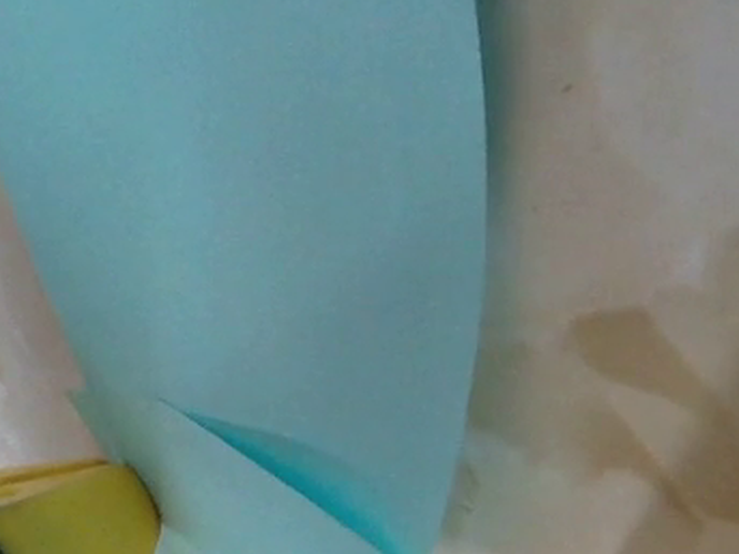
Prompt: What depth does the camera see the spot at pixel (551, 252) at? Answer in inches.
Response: Maybe 3.0 inches.

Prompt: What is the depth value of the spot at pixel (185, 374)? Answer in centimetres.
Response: 13.6 centimetres or so.

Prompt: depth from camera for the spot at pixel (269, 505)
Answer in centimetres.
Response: It's about 12.9 centimetres away.

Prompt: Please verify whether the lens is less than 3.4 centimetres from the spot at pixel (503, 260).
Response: no

